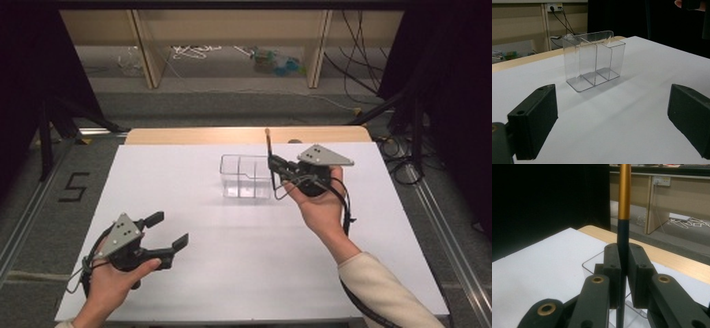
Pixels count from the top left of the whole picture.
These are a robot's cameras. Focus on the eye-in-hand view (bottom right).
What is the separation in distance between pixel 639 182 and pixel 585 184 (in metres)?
0.753

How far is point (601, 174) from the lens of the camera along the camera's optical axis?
1.280 metres

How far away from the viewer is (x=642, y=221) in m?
2.222

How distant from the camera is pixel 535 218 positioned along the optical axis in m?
0.963

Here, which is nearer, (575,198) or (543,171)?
(543,171)

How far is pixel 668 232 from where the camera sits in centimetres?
192.1

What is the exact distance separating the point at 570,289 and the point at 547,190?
2.722 feet

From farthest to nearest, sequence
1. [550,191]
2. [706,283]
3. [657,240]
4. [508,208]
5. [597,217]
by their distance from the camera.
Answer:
[657,240] → [597,217] → [550,191] → [508,208] → [706,283]

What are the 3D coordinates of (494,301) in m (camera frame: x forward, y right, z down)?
(0.332, -0.228, 0.118)

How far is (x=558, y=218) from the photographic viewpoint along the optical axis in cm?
110.9

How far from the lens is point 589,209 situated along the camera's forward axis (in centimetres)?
133.6

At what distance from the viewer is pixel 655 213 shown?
1.849m

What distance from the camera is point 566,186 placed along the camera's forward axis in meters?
1.089

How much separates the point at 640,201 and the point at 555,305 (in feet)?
6.145

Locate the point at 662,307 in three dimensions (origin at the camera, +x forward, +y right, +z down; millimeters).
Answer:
(57, 24, 24)

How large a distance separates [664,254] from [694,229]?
1.837 metres

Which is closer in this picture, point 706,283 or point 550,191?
point 706,283

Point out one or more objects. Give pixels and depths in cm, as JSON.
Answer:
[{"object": "stick", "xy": [623, 194], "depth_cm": 9.5}]
